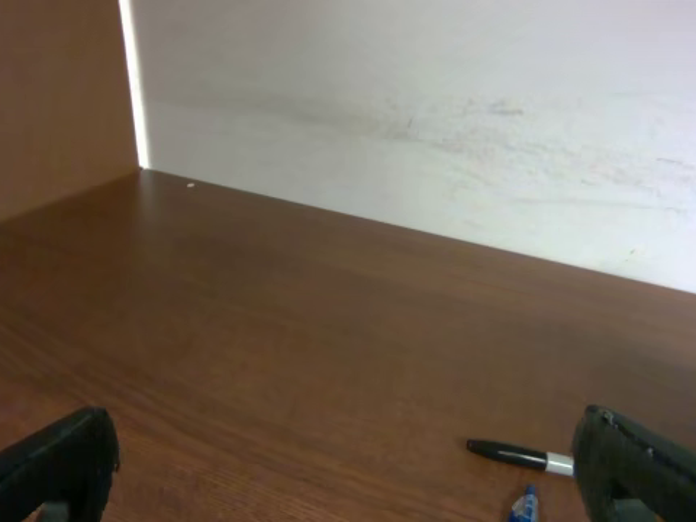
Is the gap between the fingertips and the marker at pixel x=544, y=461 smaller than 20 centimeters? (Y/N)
N
